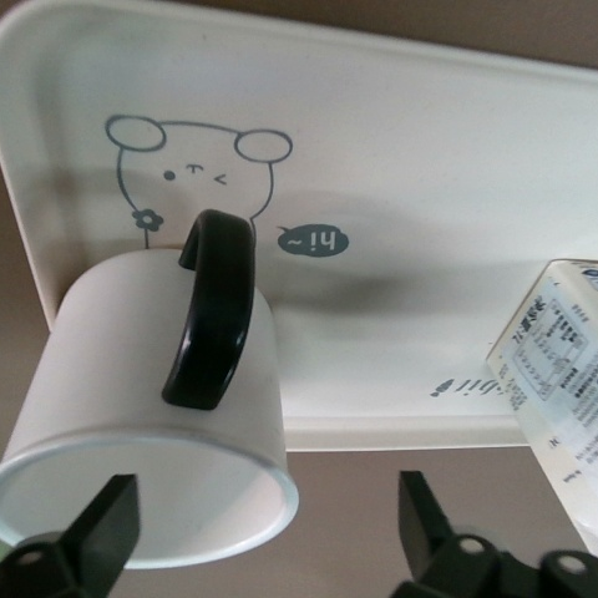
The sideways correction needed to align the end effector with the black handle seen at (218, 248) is 1.2cm to the left.
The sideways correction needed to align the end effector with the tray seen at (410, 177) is 5.0cm to the right.
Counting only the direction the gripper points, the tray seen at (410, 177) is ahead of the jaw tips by 2.0cm.
